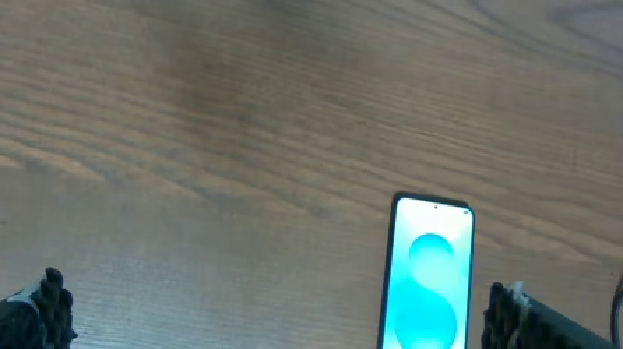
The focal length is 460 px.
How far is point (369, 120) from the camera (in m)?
0.402
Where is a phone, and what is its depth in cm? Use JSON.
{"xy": [425, 309], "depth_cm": 37.5}
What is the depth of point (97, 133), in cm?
35.1
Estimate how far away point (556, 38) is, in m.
0.466
